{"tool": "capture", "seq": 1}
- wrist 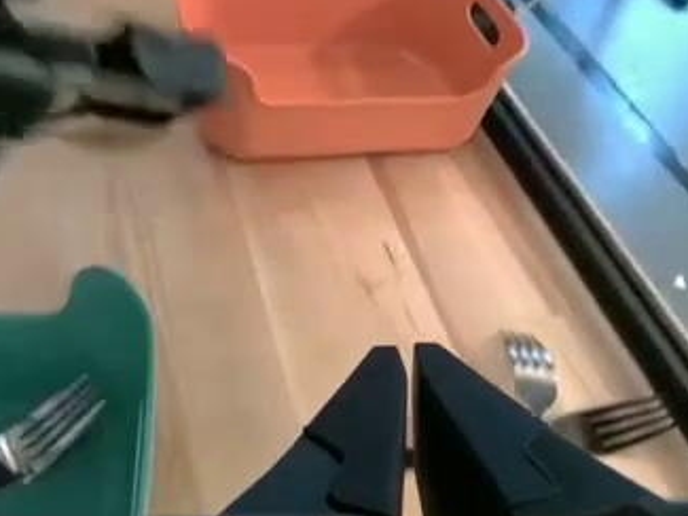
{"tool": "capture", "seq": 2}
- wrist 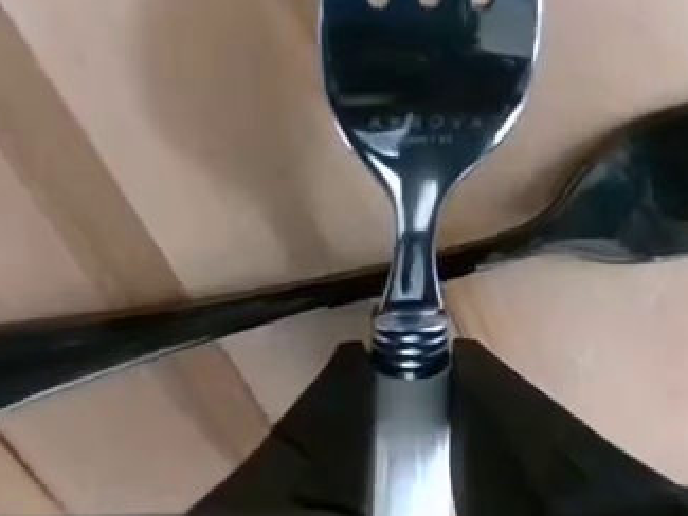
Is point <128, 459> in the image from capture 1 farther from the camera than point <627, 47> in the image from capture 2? yes
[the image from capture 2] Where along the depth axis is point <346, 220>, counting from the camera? about 10.3 centimeters
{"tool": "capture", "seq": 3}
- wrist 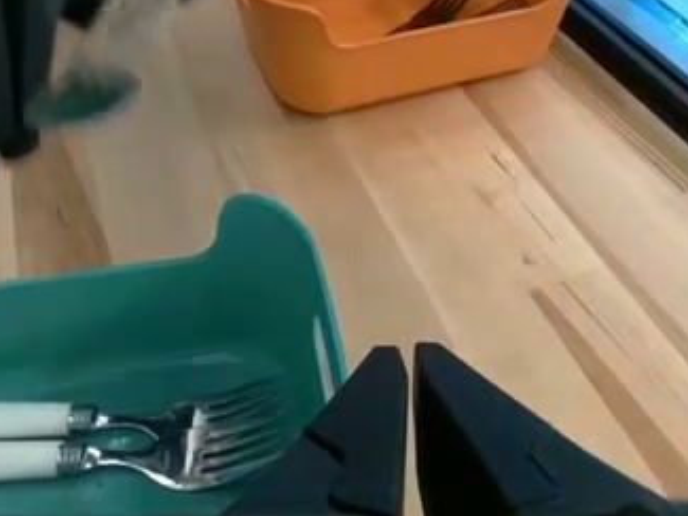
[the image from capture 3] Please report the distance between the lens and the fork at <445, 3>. about 48.5 centimeters
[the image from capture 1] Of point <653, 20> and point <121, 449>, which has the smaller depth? point <121, 449>
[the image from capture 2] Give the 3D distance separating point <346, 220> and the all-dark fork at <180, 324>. about 3.0 centimeters
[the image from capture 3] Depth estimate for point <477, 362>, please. about 29.3 centimeters
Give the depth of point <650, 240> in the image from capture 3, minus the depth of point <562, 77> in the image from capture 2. 24.6 centimeters
